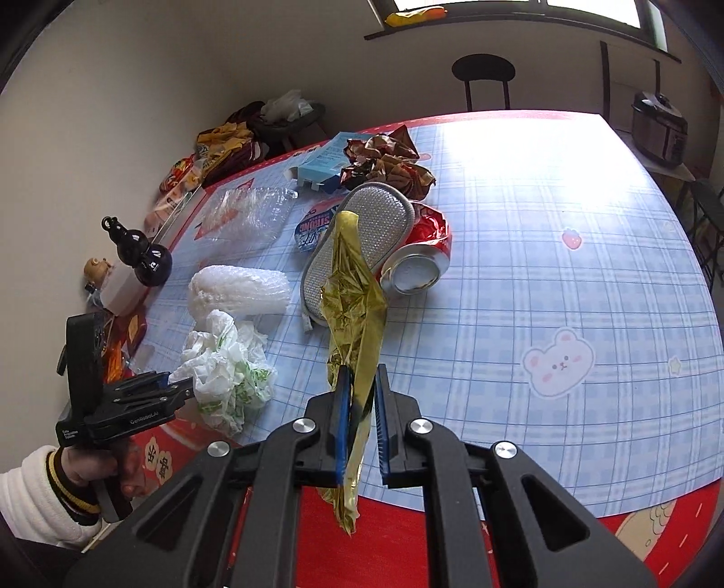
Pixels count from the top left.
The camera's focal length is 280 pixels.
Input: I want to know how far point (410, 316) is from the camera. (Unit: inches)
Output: 10.4 in
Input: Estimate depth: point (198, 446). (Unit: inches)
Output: 10.7 in
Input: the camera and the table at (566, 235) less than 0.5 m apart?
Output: Yes
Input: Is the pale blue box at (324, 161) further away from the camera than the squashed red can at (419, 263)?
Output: Yes
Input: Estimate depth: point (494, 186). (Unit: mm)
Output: 313 mm
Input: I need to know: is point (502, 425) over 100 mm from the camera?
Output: Yes
